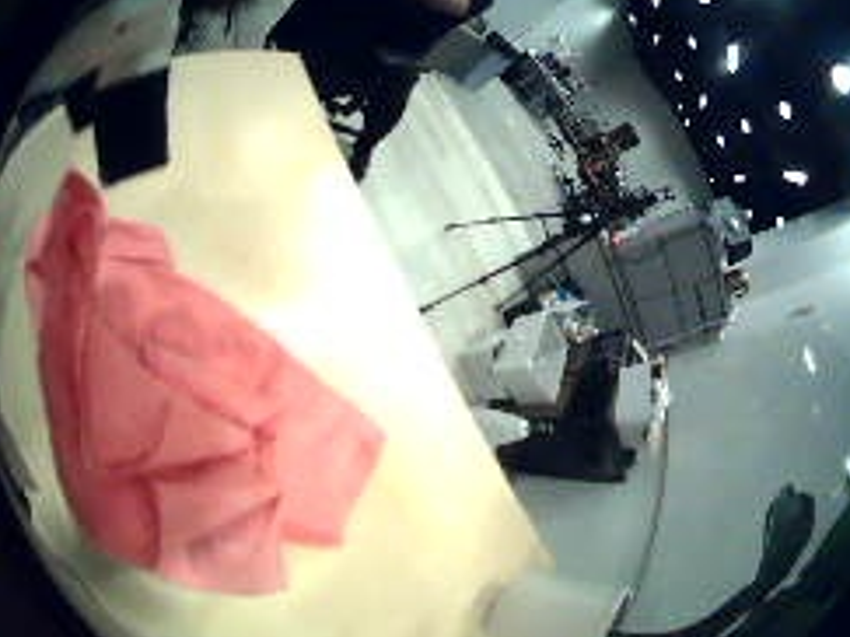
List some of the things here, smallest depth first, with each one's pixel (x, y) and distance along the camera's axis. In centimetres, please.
white box: [634, 407]; 84.4 cm
white box: [529, 365]; 110.8 cm
white box: [477, 358]; 128.8 cm

